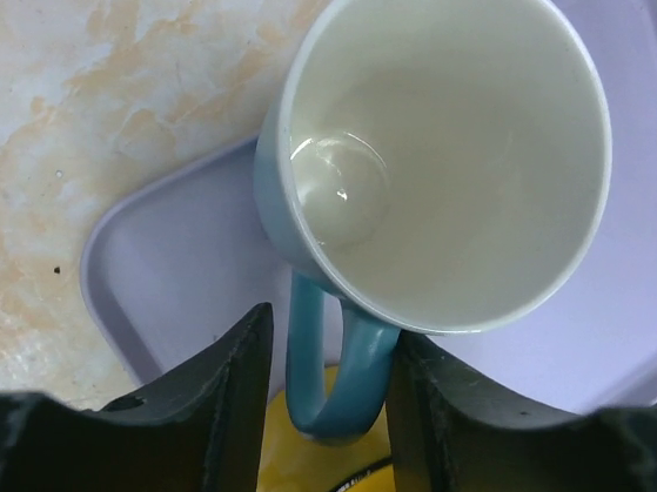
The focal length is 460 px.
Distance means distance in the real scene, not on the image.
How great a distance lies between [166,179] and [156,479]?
0.464 ft

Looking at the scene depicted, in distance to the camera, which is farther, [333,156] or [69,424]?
[333,156]

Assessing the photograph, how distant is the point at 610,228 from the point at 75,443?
269mm

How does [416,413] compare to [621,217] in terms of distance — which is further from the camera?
[621,217]

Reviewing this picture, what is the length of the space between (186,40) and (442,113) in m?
0.107

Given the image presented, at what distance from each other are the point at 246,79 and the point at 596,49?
0.176 meters

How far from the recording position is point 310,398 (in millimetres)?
139

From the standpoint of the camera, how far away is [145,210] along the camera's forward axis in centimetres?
18.0

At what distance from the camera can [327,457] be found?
12.6cm

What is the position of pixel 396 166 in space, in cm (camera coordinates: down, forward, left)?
(-3.2, 18.6, -2.7)

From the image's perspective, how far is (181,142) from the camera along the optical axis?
0.606 ft

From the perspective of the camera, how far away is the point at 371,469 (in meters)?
0.113

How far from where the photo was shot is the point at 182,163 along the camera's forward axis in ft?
0.608

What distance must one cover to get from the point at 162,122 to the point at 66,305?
82 mm

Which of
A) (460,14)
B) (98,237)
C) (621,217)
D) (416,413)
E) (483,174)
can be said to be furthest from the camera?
(621,217)

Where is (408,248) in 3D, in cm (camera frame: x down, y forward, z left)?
(0.1, 16.9, -2.9)

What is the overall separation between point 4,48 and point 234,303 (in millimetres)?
127

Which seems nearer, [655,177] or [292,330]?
[292,330]

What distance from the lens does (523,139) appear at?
13.0cm

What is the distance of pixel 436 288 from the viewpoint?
13.6 cm

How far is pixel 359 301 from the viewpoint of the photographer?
0.106 metres

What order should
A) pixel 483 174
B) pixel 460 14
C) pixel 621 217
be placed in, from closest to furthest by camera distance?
pixel 460 14 → pixel 483 174 → pixel 621 217

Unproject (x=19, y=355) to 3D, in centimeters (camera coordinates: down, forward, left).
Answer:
(4.3, 17.4, 12.1)
